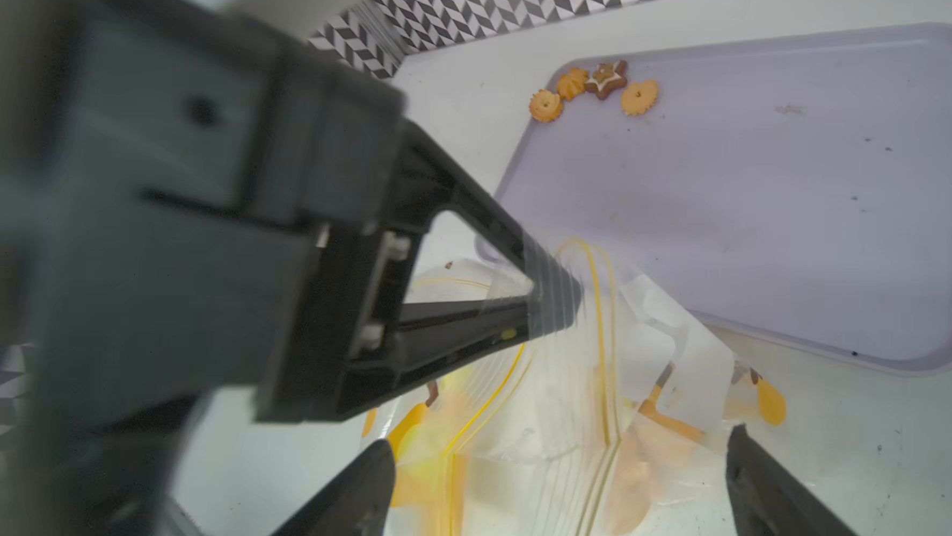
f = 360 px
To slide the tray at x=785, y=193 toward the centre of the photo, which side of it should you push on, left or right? Right
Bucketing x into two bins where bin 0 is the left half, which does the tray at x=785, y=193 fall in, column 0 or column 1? Column 1
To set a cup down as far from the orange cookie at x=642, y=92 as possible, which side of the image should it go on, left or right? Left
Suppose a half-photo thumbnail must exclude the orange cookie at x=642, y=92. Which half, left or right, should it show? Left
